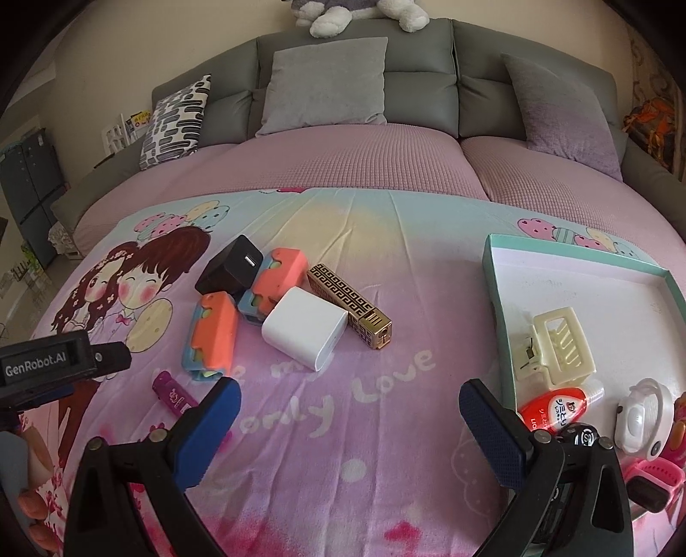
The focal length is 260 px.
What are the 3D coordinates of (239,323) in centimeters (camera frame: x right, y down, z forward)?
(-8.6, 1.7, 19.7)

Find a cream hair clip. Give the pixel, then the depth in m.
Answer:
(557, 347), 0.122 m

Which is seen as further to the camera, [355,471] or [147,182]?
[147,182]

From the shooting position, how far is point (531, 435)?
6.1 centimetres

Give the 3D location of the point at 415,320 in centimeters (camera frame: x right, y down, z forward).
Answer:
(4.8, 1.3, 18.2)

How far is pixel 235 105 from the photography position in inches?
30.61

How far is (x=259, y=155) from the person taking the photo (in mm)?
519

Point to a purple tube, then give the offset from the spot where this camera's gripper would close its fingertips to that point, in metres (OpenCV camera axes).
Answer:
[173, 393], offset (-0.123, 0.028, 0.018)

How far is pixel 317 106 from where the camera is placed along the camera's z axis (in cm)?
60.5

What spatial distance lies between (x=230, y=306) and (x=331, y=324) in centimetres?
8.6

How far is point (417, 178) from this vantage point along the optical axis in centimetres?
37.0

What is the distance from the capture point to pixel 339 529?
9.8cm

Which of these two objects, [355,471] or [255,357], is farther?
[255,357]

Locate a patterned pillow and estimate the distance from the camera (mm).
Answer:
(176, 120), 692 mm

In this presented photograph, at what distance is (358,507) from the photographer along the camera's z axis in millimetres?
106

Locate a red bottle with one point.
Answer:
(557, 406)

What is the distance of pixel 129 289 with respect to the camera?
0.782 ft

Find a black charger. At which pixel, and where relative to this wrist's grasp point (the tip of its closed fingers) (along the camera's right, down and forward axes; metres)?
[229, 266], offset (-0.090, -0.064, 0.053)

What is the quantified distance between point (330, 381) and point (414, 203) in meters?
0.228

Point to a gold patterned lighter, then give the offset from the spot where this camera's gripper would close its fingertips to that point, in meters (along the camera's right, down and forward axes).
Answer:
[350, 304], offset (0.001, -0.035, 0.046)

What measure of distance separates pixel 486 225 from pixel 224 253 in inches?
10.24

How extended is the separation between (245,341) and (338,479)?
0.389 feet

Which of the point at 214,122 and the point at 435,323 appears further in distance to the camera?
the point at 214,122
